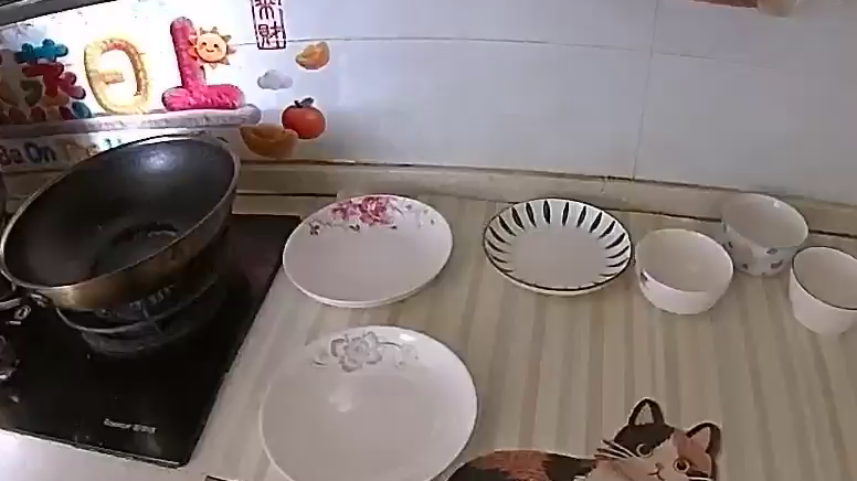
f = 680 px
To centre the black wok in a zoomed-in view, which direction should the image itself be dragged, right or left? right
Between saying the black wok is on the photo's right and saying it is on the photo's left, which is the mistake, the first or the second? the first
